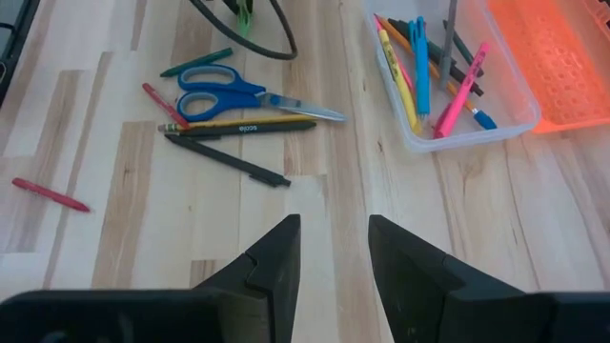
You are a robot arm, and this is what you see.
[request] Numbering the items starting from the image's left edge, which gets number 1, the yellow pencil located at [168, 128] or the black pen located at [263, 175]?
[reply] The yellow pencil.
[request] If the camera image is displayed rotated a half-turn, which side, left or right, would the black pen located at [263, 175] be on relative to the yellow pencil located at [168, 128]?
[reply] Left.
